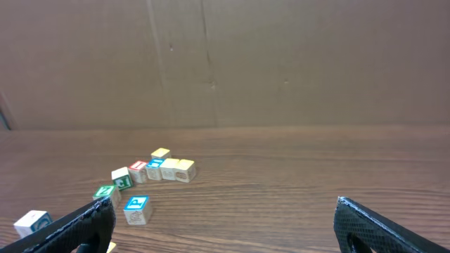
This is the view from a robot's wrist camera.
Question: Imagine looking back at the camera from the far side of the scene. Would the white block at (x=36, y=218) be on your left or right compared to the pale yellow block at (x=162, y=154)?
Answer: right

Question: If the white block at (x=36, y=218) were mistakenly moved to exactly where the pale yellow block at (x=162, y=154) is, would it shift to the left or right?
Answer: right

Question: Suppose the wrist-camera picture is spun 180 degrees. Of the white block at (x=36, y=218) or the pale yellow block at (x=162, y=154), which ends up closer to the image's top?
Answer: the white block

